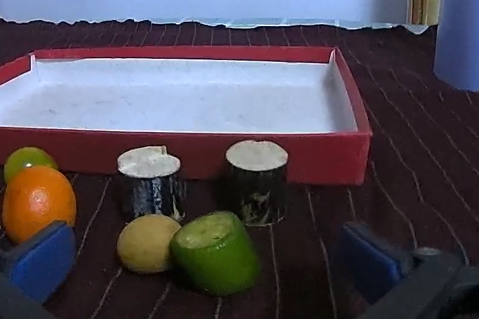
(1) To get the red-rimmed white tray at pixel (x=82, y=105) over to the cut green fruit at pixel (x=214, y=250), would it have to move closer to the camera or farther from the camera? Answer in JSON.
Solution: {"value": "closer"}
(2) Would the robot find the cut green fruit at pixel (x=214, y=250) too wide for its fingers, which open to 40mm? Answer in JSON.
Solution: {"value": false}
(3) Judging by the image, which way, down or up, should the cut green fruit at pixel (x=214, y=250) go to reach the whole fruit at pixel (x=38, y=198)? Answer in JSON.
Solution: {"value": "up"}
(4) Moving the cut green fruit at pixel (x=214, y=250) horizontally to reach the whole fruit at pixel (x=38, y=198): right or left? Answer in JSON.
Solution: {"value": "left"}
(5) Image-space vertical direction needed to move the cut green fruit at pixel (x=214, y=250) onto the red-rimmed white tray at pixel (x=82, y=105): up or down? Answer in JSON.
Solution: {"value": "up"}
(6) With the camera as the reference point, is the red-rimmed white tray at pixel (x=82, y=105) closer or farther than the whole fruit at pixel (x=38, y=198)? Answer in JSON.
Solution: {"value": "farther"}
